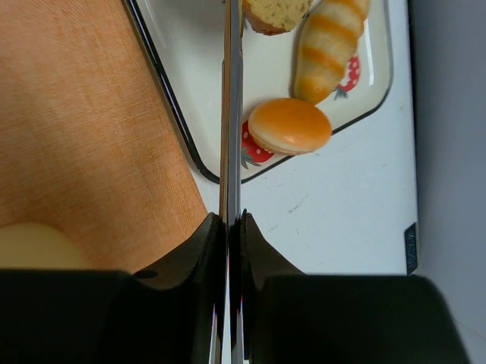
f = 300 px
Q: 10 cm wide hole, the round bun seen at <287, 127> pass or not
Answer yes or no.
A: Yes
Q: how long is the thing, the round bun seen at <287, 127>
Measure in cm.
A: 7.9 cm
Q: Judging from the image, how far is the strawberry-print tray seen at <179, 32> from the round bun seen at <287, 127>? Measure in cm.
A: 11.8 cm
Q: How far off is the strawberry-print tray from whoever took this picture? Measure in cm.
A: 23.8 cm
